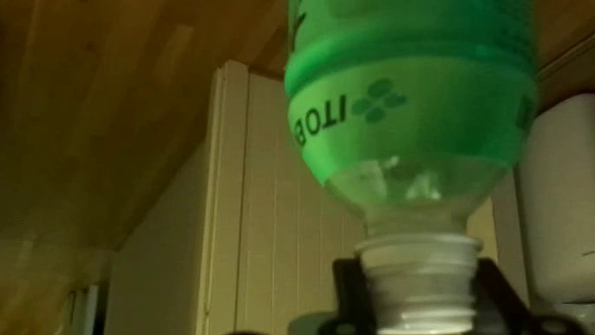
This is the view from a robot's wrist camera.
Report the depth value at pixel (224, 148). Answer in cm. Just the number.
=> 173.7
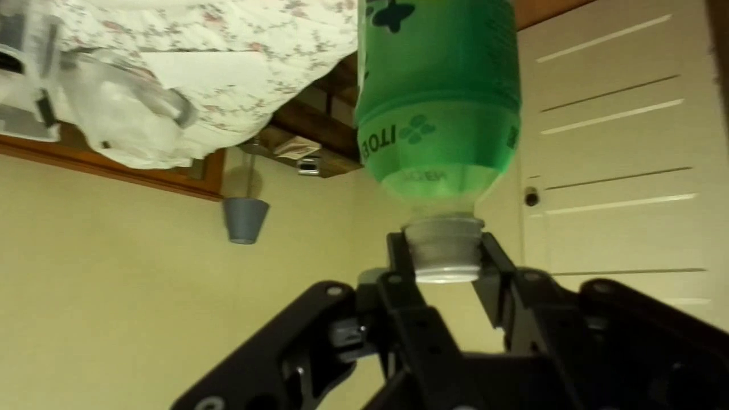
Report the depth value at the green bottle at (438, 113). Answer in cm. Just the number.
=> 13.9
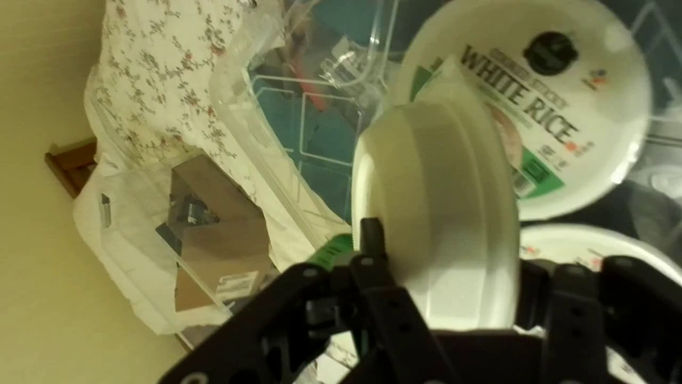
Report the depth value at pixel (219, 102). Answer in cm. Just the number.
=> 45.9
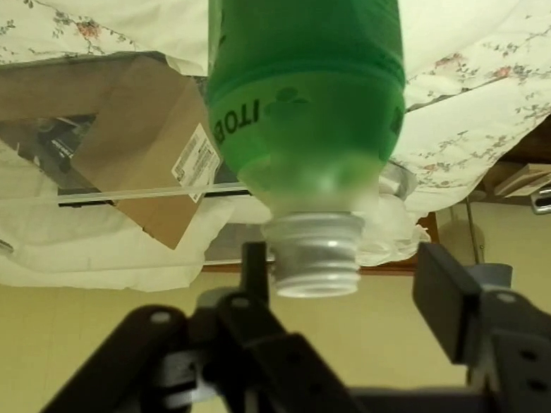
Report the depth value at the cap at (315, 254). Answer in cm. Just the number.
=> 14.7
